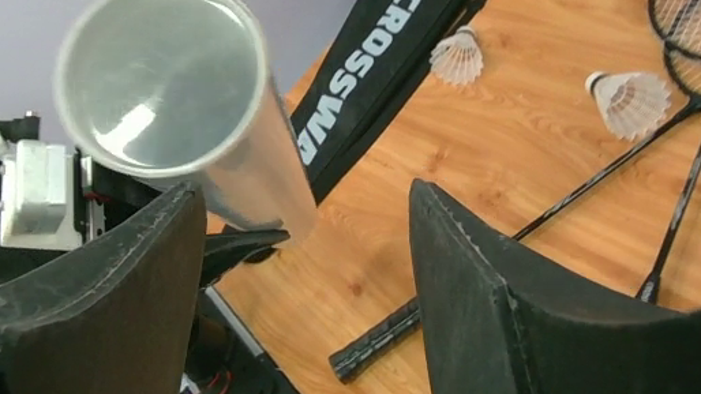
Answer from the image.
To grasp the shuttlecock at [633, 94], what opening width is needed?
roughly 6.5 centimeters
